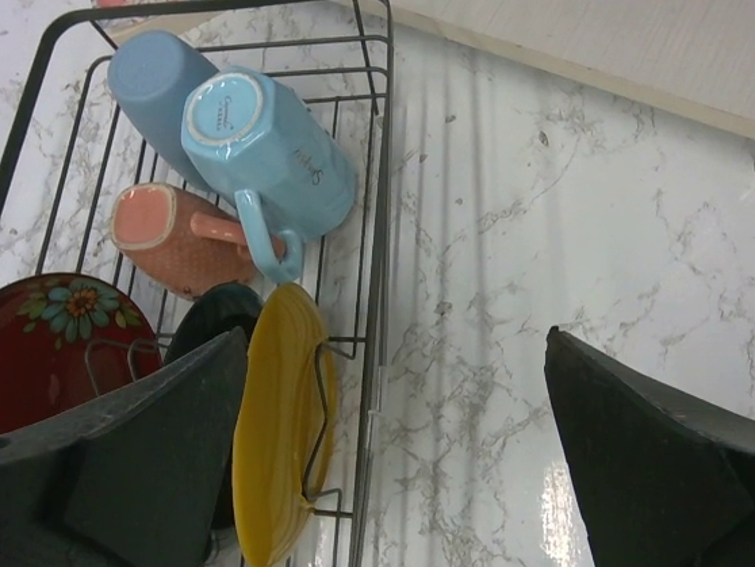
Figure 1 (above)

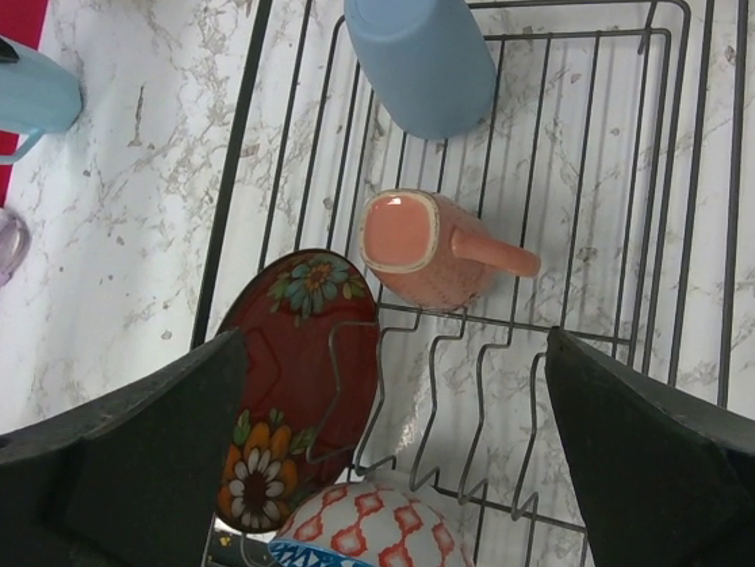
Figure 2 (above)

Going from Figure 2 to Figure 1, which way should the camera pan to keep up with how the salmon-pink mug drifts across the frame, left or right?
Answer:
left
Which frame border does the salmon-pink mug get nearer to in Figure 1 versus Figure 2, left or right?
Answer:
left
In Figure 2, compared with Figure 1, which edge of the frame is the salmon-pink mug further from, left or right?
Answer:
left
